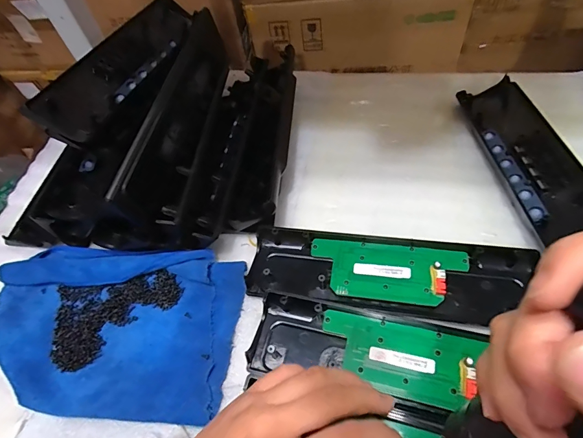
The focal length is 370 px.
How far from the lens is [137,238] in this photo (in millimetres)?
356

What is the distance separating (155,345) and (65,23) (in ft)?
1.449

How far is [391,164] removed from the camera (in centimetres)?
41.6

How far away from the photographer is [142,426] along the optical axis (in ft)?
0.957

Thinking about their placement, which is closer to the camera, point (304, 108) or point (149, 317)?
point (149, 317)

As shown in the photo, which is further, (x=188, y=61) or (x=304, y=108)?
(x=304, y=108)

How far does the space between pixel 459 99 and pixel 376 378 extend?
1.107ft

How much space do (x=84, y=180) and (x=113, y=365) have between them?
18.2 centimetres

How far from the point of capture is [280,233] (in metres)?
0.369

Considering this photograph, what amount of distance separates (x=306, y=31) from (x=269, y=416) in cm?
95.2

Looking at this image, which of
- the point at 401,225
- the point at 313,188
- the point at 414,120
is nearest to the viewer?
the point at 401,225

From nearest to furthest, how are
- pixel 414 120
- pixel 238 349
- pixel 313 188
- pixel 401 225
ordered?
pixel 238 349 < pixel 401 225 < pixel 313 188 < pixel 414 120

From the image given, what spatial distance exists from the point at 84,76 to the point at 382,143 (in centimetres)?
32.7

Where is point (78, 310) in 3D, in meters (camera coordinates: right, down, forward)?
(-0.205, 0.088, 0.354)

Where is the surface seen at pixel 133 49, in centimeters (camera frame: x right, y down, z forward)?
(-17.3, -18.6, 40.3)

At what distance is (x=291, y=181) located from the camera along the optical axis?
1.363ft

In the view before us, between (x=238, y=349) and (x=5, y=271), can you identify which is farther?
(x=5, y=271)

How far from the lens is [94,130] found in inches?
13.00

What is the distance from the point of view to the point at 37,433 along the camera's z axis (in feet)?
0.993

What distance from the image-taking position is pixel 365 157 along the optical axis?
1.408 feet

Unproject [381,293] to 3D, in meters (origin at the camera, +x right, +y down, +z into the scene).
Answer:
(0.079, 0.065, 0.323)

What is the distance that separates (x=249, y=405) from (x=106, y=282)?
210 millimetres

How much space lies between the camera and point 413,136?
43.6 centimetres
